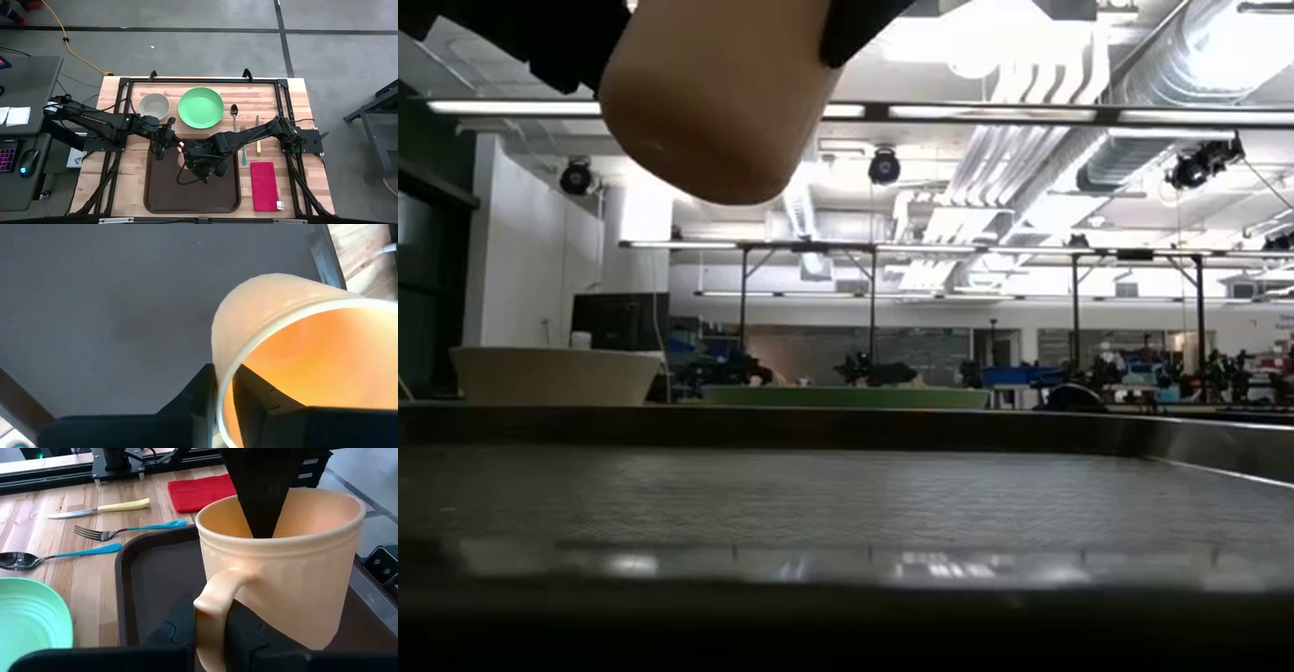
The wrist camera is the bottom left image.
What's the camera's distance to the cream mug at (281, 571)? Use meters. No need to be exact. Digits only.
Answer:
0.10
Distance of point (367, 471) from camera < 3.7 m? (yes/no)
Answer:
Yes.
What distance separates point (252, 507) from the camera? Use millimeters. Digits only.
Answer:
147
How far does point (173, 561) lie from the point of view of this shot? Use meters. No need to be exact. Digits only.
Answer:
0.38
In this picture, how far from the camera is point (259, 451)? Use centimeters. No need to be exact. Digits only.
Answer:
13
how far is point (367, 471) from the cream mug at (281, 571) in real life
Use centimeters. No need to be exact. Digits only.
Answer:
307
